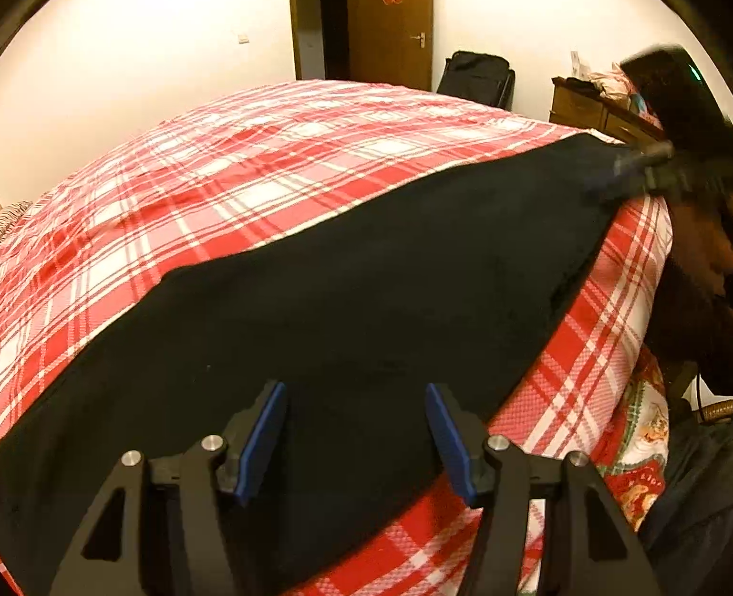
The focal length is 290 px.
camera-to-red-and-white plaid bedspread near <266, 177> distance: 28 centimeters
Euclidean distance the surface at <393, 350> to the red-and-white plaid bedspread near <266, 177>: 25 centimeters
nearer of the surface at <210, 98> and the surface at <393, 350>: the surface at <393, 350>
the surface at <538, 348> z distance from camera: 14 centimeters
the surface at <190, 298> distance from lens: 14 centimeters
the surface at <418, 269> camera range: 17 centimeters
